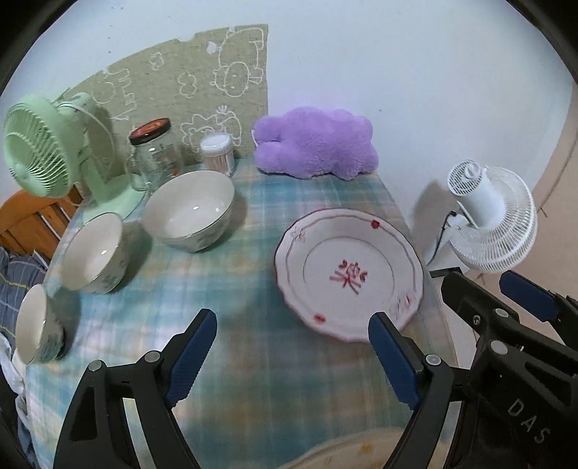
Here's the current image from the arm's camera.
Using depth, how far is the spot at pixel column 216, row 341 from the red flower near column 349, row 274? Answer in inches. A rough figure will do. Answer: 7 in
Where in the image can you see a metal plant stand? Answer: The camera can't see the metal plant stand from here.
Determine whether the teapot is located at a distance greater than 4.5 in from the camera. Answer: This image doesn't seem to have a teapot in it.
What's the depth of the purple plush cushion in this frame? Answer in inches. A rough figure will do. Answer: 13 in
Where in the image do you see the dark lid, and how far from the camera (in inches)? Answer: column 150, row 131, 9 in
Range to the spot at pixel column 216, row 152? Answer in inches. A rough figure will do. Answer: 13 in
